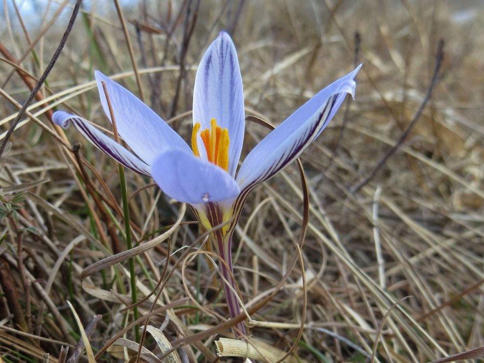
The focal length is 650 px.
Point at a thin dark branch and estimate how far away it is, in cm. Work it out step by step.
Location: (412, 123)
Opposite edges: (355, 192), (443, 40)
Size in pixels = √((443 − 355)² + (192 − 40)²) = 176 px
Physical size ≈ 6.1 cm
Depth = focal length × physical size / size in pixels = 650 × 6.1 / 176 = 22.5 cm
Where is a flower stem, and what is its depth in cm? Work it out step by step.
Location: (229, 282)
Opposite edges: (220, 235), (240, 337)
Size in pixels = √((240 − 220)² + (337 − 235)²) = 104 px
Physical size ≈ 2.2 cm
Depth = focal length × physical size / size in pixels = 650 × 2.2 / 104 = 13.8 cm
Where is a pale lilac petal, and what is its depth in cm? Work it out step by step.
Location: (221, 96)
Opposite edges: (219, 35), (228, 172)
Size in pixels = √((228 − 219)² + (172 − 35)²) = 137 px
Physical size ≈ 3.0 cm
Depth = focal length × physical size / size in pixels = 650 × 3.0 / 137 = 14.2 cm
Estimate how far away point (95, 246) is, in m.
0.175
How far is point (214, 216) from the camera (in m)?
0.130
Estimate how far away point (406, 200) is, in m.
0.266
